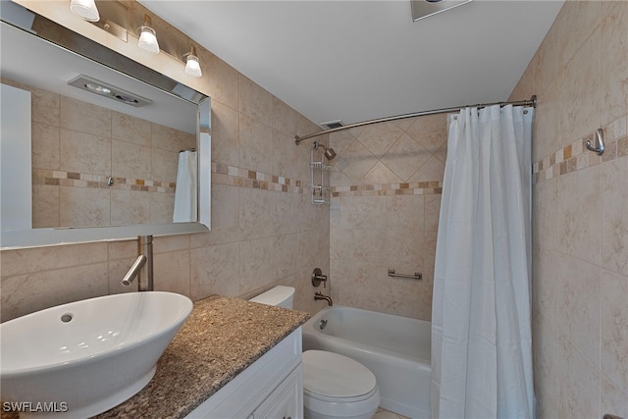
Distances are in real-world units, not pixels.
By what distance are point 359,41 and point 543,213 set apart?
1.26 metres

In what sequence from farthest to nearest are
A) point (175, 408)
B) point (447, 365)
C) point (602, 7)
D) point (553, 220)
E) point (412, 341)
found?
point (412, 341), point (447, 365), point (553, 220), point (602, 7), point (175, 408)

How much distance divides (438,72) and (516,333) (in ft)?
5.05

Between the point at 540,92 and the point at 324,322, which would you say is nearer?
the point at 540,92

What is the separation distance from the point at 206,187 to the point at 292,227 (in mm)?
912

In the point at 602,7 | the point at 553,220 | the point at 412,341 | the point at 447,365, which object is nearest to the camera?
the point at 602,7

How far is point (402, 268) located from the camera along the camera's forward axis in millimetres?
2406

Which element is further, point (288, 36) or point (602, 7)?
point (288, 36)

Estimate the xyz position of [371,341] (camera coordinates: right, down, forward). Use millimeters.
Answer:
(561, 1294, 2477)

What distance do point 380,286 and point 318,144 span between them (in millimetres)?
1509

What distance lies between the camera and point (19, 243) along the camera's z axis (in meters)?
0.74

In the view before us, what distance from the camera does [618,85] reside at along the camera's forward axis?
732mm

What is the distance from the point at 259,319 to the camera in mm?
1077

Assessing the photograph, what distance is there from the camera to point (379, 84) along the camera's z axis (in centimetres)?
172

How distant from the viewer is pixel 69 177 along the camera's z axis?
33.4 inches

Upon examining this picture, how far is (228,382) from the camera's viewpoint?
71 cm

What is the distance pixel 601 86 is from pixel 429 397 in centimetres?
185

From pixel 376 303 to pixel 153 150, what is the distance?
90.0 inches

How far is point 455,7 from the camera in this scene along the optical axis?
1036 millimetres

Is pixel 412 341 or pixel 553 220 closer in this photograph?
pixel 553 220

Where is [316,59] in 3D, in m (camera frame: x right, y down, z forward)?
(0.01, -0.84, 1.43)

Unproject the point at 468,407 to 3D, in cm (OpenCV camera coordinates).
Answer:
(84, 108, 138)

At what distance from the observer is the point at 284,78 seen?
1.64 metres
